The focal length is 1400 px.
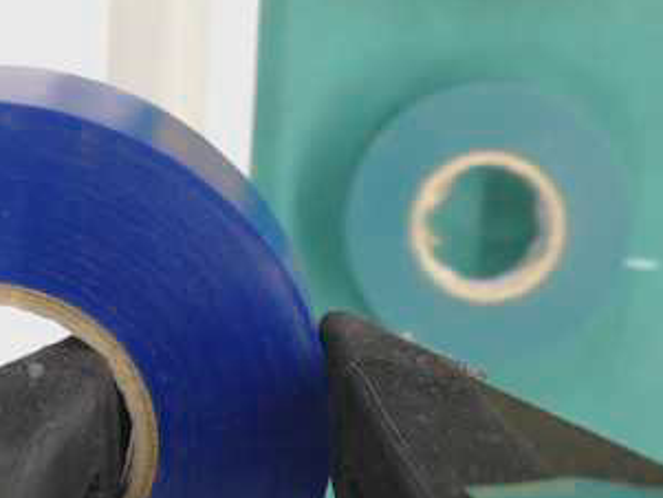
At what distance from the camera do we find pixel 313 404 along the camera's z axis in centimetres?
14.8

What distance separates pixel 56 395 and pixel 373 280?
0.245 m

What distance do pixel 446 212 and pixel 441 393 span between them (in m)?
0.260

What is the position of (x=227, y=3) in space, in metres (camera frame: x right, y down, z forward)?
(-0.025, -0.059, 0.336)

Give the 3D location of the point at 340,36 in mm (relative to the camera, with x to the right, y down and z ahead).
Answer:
(2, -56, 372)

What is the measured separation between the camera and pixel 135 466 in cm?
14.8

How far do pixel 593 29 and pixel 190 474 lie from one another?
254 mm

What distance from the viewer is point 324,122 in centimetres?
37.5

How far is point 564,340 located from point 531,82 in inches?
2.68

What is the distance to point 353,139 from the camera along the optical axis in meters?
0.375

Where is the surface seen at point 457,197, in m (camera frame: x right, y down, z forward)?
(0.033, -0.014, 0.378)

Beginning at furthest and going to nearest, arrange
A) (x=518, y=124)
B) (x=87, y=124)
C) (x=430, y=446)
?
1. (x=518, y=124)
2. (x=87, y=124)
3. (x=430, y=446)

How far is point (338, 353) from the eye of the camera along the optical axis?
0.140 meters

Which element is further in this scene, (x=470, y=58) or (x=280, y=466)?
(x=470, y=58)

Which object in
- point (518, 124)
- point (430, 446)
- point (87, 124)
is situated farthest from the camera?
point (518, 124)

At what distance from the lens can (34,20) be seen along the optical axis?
0.370 m

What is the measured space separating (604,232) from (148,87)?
4.89 inches

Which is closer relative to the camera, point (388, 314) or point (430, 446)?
point (430, 446)

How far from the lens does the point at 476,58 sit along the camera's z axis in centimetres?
37.4

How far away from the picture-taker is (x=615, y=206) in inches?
14.25

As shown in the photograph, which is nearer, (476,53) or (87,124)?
(87,124)

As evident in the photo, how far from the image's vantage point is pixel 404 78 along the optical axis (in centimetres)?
37.4

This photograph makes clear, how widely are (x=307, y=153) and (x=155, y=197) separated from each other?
9.43 inches
